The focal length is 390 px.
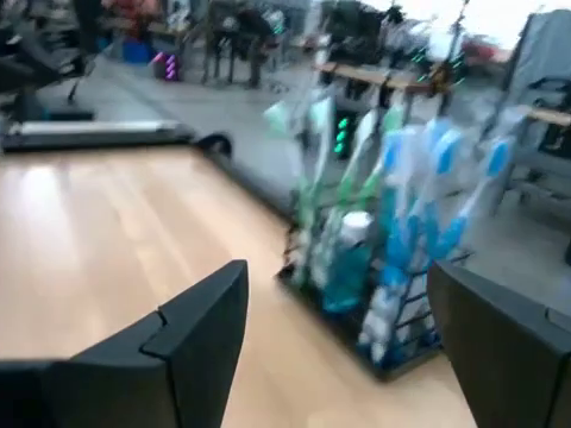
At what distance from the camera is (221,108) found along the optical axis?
5081 mm

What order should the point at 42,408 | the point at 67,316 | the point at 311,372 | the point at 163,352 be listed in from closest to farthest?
the point at 42,408 < the point at 163,352 < the point at 311,372 < the point at 67,316

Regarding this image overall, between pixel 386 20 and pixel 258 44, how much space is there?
9.115ft

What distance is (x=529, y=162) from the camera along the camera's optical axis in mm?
2606

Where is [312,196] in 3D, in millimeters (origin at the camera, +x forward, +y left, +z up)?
(357, -25, 16)

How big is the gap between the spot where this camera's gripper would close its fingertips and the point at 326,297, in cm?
25.0

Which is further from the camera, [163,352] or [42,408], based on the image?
[163,352]

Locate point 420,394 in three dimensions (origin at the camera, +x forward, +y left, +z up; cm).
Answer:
(28.9, -10.4, -13.8)

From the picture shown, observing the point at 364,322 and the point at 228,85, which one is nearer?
the point at 364,322

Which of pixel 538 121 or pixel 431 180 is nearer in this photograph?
pixel 431 180

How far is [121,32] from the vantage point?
19.625ft

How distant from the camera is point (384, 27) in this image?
149.95 inches

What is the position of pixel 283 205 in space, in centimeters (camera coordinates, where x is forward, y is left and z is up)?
(55.0, 0.2, 1.3)

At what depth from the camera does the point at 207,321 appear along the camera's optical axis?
0.072 metres

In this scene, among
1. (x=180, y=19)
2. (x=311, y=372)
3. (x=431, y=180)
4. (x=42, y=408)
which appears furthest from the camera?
(x=180, y=19)

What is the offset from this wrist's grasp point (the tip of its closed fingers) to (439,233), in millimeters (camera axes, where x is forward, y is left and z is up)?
(156, -92, 4)

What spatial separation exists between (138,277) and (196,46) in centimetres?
661.2

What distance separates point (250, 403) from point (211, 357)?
22.0cm

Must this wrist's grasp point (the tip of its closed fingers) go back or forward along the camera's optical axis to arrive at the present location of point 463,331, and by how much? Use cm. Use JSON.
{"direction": "back", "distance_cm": 2.3}

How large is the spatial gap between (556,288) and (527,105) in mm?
1315

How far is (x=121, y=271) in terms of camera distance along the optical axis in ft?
1.280

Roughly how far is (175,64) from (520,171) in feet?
17.665

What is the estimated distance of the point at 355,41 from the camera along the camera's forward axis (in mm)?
4012

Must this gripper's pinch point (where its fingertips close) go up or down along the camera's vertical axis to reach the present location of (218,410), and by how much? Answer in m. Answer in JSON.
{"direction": "down", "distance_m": 0.024}

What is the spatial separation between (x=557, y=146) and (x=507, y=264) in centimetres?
96.9

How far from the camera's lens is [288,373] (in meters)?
0.296

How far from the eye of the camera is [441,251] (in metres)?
0.269
